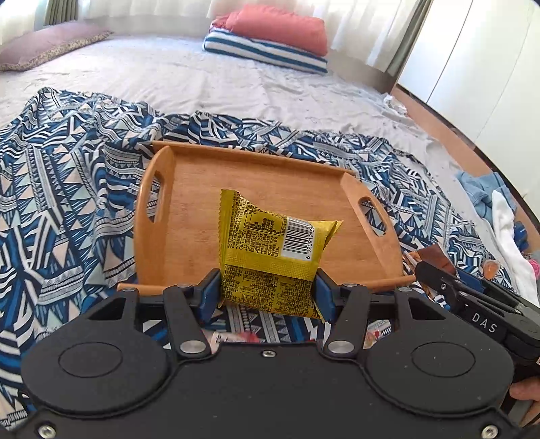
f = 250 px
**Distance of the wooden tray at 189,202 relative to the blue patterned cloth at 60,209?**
My estimate is 17.6 cm.

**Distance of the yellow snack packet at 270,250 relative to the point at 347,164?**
My estimate is 44.2 cm.

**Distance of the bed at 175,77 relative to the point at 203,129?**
My estimate is 35.4 cm.

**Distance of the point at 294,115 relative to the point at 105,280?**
My estimate is 60.3 cm.

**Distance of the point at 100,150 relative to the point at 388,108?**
My estimate is 125.6 cm.

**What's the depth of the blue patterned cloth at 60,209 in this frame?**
Its depth is about 23.6 cm.

